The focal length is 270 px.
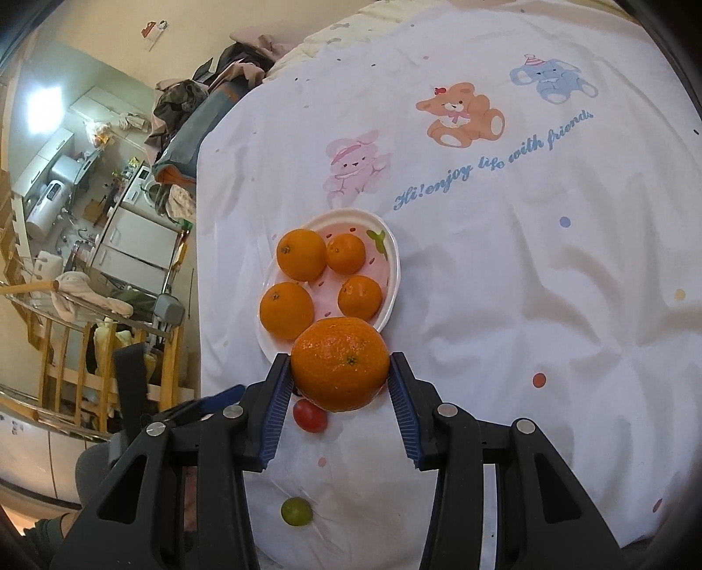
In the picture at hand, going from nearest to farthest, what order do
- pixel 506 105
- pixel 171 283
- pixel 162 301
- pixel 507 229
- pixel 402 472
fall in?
pixel 402 472 < pixel 507 229 < pixel 506 105 < pixel 162 301 < pixel 171 283

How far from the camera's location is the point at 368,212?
0.285 metres

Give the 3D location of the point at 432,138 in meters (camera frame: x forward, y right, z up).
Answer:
(0.280, 0.113, 0.187)

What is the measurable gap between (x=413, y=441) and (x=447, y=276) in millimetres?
178

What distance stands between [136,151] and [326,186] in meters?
3.112

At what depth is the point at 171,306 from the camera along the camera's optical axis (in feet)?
5.590

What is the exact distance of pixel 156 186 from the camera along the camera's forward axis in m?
2.237

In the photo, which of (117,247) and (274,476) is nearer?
(274,476)

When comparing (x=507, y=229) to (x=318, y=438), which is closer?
(x=507, y=229)

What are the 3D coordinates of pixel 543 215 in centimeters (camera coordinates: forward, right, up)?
(17.9, 17.6, 6.6)

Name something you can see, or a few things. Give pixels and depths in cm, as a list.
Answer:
- bed (527,285): 17.7 cm
- tangerine (340,364): 10.3 cm
- plate (393,281): 24.2 cm

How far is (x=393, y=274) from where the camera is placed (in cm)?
24.4

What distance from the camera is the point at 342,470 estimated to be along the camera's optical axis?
206 millimetres

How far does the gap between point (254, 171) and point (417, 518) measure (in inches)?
23.94

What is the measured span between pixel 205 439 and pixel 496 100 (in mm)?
403

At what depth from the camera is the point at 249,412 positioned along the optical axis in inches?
3.05

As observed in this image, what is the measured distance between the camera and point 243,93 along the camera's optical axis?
0.725 metres

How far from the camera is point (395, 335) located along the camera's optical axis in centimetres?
23.9
